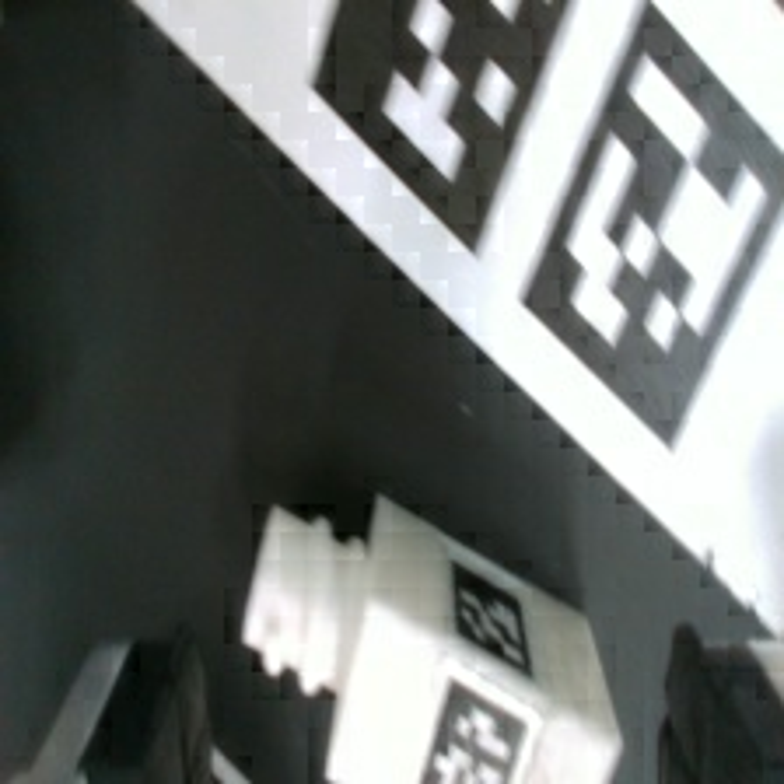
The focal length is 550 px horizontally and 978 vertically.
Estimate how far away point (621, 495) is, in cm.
15.1
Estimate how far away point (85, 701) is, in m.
0.07
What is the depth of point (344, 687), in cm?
13.1
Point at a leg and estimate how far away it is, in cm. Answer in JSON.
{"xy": [414, 659], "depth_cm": 12.8}
